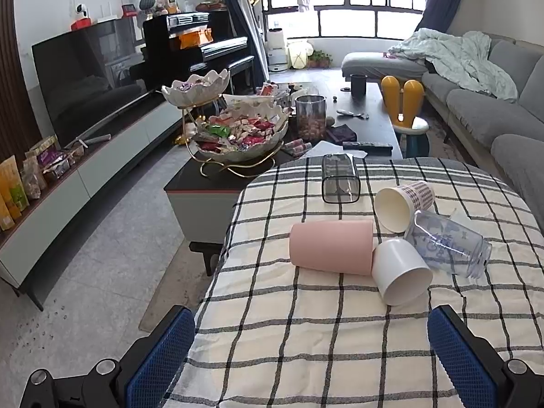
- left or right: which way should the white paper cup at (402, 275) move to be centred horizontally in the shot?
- left
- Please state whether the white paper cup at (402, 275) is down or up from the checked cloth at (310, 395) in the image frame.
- up
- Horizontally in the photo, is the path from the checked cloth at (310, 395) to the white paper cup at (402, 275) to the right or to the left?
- right
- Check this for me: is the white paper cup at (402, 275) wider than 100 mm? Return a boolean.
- false
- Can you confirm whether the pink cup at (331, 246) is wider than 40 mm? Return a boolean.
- true
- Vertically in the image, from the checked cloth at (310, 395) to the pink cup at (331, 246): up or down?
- up
